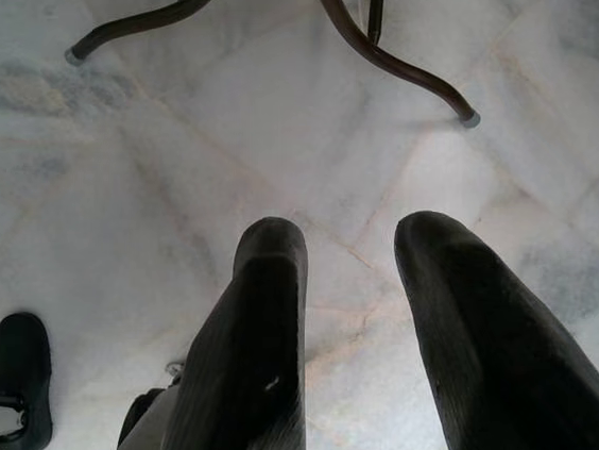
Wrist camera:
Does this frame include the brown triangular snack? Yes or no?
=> no
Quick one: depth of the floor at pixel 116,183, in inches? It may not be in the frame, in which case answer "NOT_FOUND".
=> 25 inches
